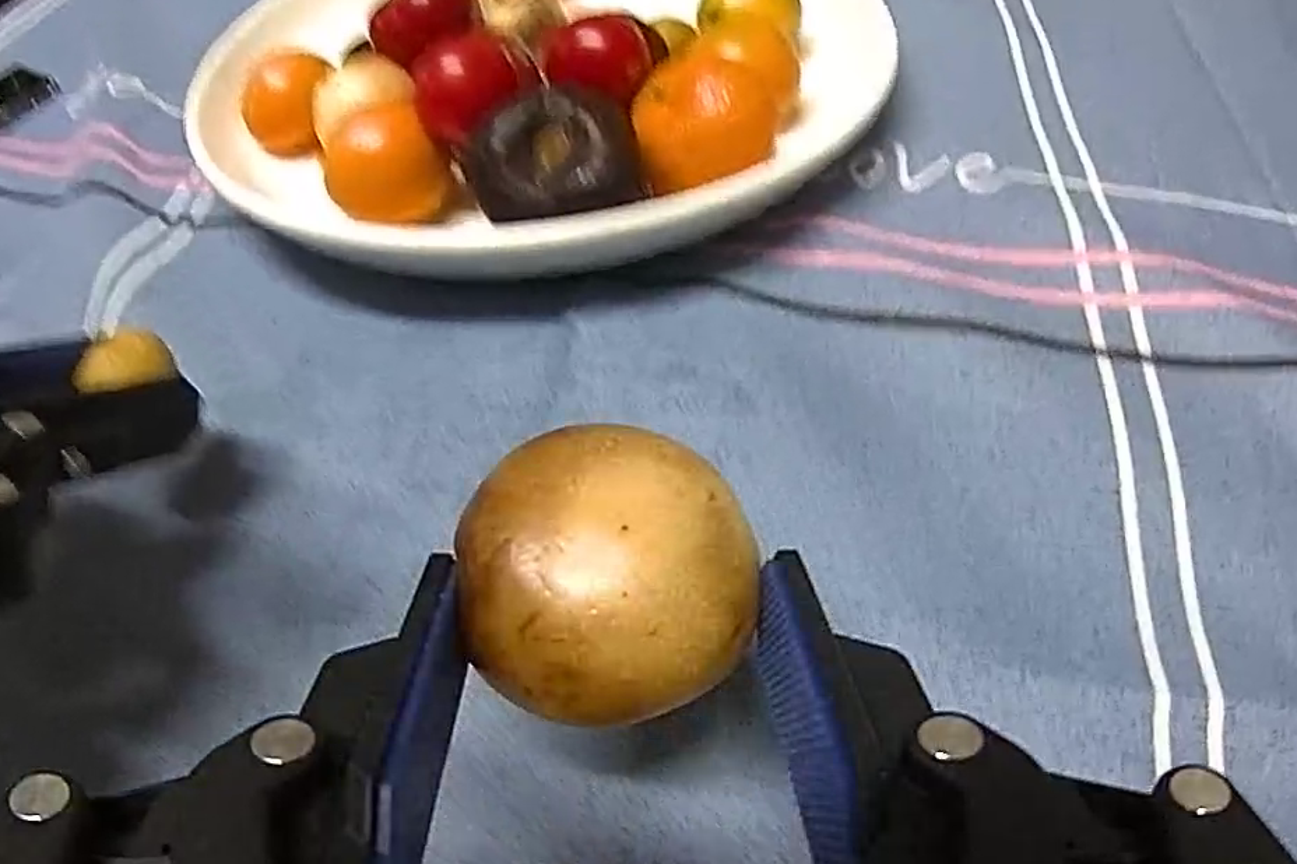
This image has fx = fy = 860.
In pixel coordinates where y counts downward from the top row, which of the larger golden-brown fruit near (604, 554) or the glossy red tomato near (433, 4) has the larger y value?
The larger golden-brown fruit
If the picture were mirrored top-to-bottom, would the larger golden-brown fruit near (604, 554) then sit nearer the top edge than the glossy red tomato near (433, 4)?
Yes
